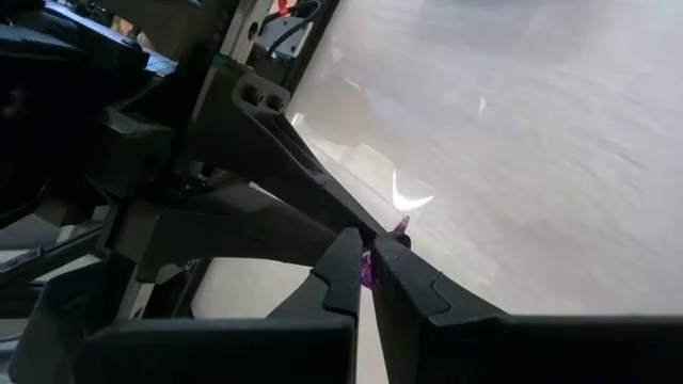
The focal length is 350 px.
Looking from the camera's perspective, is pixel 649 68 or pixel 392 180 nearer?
pixel 649 68

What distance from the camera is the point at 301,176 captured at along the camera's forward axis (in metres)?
0.110

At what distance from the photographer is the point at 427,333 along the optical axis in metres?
0.061

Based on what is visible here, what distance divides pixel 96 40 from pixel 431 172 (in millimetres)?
239

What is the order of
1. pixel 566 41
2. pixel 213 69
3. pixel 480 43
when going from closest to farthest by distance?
pixel 213 69 → pixel 566 41 → pixel 480 43

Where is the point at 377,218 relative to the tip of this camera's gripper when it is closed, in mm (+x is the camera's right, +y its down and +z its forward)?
(23, 5, 204)

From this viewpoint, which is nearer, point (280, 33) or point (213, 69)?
point (213, 69)

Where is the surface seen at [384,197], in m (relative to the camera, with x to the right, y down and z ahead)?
(0.040, 0.006, 0.312)

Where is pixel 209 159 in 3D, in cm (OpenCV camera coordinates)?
(-4.1, -1.0, 10.8)

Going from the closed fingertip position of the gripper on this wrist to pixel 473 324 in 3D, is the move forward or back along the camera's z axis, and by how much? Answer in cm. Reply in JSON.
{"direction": "back", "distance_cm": 6.0}

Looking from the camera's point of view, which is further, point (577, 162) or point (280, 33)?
point (280, 33)

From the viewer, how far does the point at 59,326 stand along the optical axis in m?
0.110

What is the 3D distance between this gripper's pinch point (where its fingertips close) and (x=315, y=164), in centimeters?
3.9

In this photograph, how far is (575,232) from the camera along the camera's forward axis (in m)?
0.207

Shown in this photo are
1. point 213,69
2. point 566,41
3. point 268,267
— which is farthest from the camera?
point 268,267

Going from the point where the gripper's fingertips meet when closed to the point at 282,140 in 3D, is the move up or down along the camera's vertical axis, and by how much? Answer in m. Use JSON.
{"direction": "up", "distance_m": 0.038}

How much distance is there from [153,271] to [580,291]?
220mm

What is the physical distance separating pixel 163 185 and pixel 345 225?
61mm

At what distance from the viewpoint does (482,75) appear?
0.274 metres

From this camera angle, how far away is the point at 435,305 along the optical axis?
6.4cm

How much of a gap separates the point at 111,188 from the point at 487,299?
224 millimetres

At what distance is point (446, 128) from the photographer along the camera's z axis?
28.4 centimetres

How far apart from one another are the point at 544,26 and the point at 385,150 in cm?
15.4

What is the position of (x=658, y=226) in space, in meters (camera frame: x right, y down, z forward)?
(0.169, 0.019, 0.182)

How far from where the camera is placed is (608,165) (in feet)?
0.667

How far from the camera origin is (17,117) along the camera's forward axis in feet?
0.288
